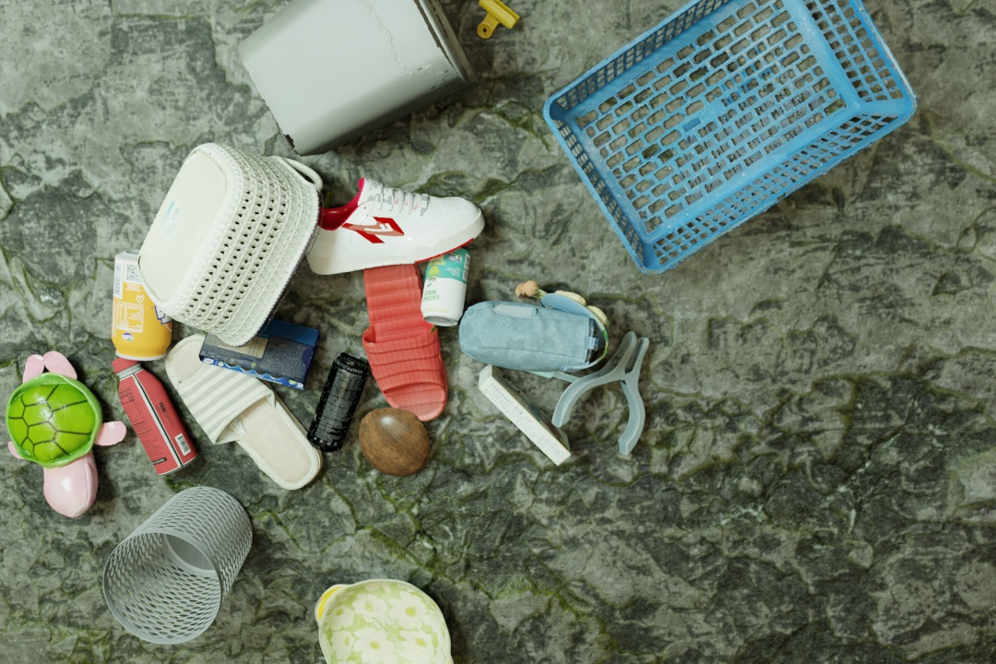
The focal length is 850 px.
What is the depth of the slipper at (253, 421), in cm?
119.6
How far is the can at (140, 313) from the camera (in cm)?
116.2
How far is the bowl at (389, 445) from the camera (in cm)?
117.7
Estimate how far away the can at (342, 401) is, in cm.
117.4
